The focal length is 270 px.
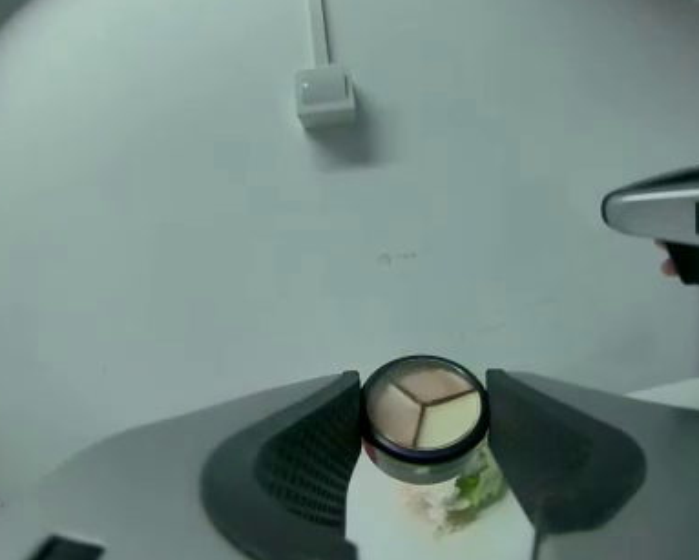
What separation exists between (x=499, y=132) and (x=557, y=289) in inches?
12.07

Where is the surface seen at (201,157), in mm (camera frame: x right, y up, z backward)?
(-247, 188, -412)

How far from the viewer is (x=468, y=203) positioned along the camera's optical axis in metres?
0.399

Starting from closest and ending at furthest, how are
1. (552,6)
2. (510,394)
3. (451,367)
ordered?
(510,394) < (451,367) < (552,6)

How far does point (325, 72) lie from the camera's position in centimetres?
34.7

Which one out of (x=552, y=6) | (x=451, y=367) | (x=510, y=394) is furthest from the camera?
(x=552, y=6)

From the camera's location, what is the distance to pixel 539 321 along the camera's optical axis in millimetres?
411

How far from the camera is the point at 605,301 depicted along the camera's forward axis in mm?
400

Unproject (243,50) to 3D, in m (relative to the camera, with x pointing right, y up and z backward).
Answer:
(-0.210, 0.390, -0.390)

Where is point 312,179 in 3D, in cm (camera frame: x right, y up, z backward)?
(-5.9, 15.1, -40.8)

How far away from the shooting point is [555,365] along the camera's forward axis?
1.362ft

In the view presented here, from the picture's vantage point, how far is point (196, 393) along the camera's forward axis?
449 mm

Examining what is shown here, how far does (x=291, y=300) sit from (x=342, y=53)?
16.41 inches

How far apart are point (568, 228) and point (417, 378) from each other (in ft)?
1.596

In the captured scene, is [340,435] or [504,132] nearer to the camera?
[340,435]

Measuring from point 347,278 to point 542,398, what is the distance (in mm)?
365

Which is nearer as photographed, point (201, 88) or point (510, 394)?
point (510, 394)

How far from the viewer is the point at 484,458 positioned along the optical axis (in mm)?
258

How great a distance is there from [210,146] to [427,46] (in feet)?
1.354

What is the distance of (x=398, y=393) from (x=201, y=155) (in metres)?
0.471

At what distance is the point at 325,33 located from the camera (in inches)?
14.94

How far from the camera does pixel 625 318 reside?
1.314 feet
